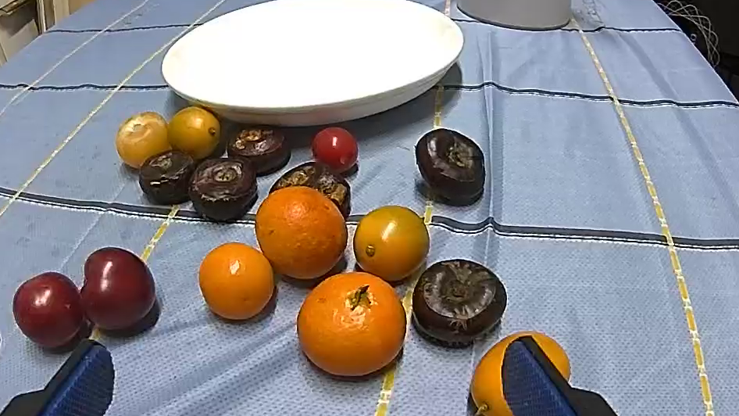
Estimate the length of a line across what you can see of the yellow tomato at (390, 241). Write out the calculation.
Physical span: about 3.5 cm
Edge pixels: (357, 227), (426, 257)
Span in pixels = sqrt((426 - 357)^2 + (257 - 227)^2) = 75 px
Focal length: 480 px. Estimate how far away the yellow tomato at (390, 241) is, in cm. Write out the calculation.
Depth = focal length * physical span / span in pixels = 480 * 3.5 / 75 = 22.4 cm
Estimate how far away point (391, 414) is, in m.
0.182
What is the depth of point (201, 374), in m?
0.206
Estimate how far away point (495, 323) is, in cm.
19.4
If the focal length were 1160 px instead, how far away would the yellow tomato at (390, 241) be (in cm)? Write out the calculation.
Depth = focal length * physical span / span in pixels = 1160 * 3.5 / 75 = 54.1 cm
